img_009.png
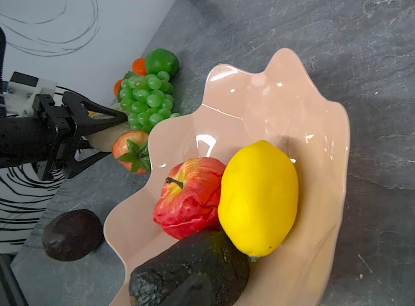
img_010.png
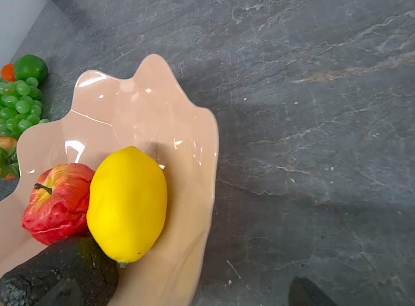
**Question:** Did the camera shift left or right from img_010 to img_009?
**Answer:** left

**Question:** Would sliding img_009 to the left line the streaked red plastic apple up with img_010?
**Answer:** yes

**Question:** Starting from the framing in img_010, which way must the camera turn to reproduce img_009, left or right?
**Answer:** left

